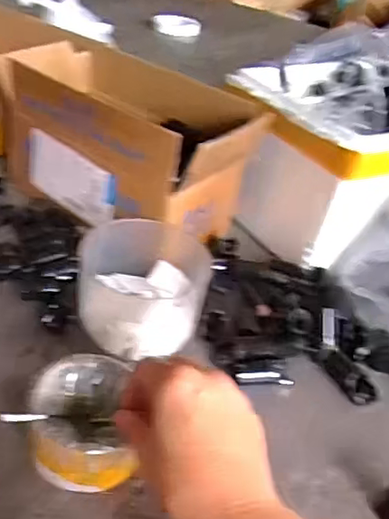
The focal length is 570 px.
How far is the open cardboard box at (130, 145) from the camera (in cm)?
64.1
